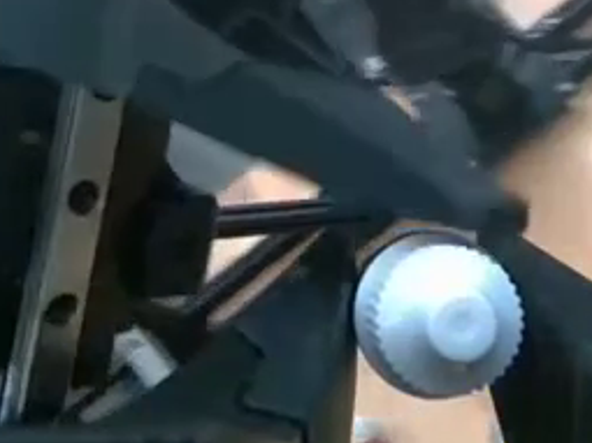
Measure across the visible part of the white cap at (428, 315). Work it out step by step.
Actual size ≈ 1.8 cm
Edge pixels: (356, 315), (521, 315)
Apparent size = 521 − 356 = 165 px
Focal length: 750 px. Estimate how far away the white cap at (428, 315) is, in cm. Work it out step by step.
Distance = focal length × actual size / apparent size = 750 × 1.8 / 165 = 8.2 cm
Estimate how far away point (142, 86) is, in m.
0.100
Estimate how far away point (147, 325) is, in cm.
65.3
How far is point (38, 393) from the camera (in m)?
0.128
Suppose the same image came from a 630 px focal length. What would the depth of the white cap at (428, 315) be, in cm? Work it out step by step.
Distance = focal length × actual size / apparent size = 630 × 1.8 / 165 = 6.9 cm
